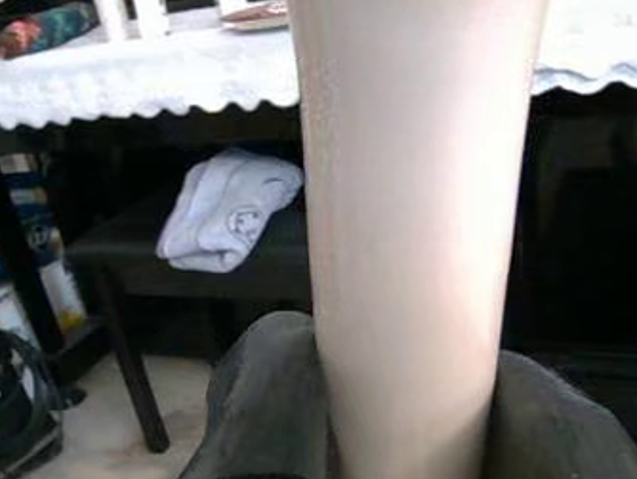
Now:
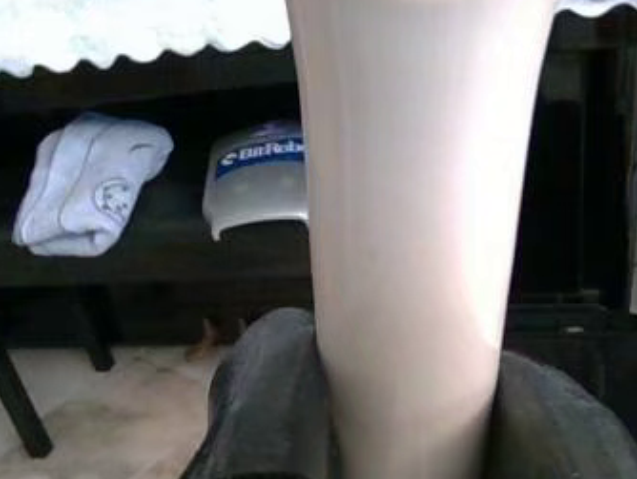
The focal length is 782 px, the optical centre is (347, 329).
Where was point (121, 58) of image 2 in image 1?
[263, 102]
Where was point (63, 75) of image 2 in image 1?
[214, 115]
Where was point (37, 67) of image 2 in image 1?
[192, 107]
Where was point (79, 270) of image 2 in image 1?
[209, 284]
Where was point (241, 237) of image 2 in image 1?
hidden
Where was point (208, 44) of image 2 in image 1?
hidden
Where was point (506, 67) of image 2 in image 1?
on the gripper
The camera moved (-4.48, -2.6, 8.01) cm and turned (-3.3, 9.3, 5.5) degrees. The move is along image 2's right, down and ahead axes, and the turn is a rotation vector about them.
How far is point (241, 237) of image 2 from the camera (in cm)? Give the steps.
In image 1: hidden, so can't triangulate
Estimated depth: about 94.4 cm
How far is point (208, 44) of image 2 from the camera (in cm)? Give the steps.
In image 1: hidden, so can't triangulate
Estimated depth: about 92.0 cm
